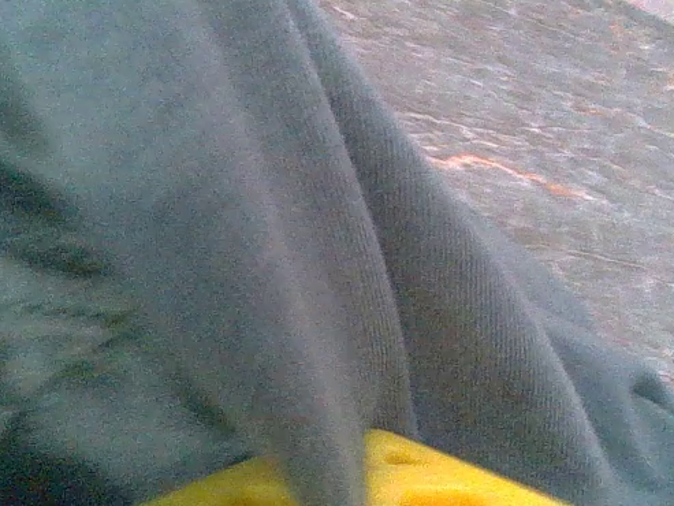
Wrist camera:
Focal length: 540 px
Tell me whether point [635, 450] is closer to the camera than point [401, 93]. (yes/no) yes
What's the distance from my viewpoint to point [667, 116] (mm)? about 365 millimeters
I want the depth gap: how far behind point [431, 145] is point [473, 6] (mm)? about 102 millimeters
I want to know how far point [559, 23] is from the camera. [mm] about 425 millimeters
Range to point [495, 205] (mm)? about 304 millimeters
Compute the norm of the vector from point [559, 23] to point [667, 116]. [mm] about 120 millimeters
